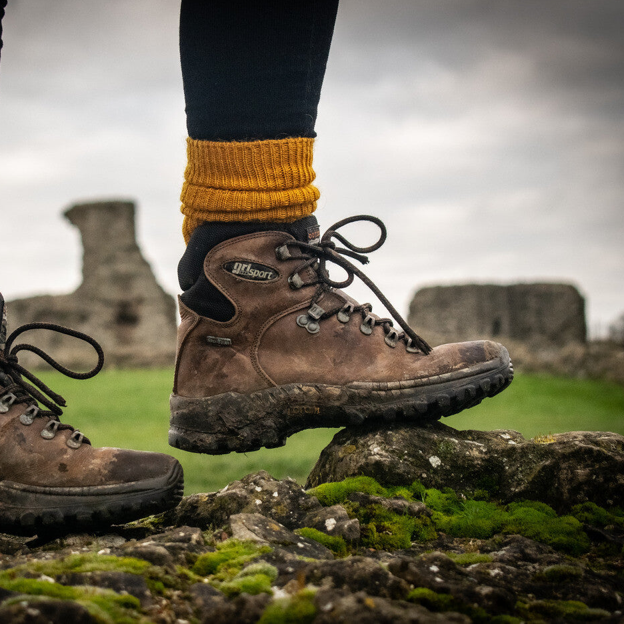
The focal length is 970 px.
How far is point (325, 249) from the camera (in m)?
0.865
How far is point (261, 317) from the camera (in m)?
0.859
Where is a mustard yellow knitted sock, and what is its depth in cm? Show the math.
Position in the image: (249, 181)
Edges: (181, 190), (313, 174)
Size in pixels = sqrt((313 - 181)^2 + (190 - 174)^2) = 133 px
Actual size: about 11.4 cm
Depth = focal length * actual size / size in pixels = 970 * 11.4 / 133 = 83.1 cm
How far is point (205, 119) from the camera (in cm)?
82.2
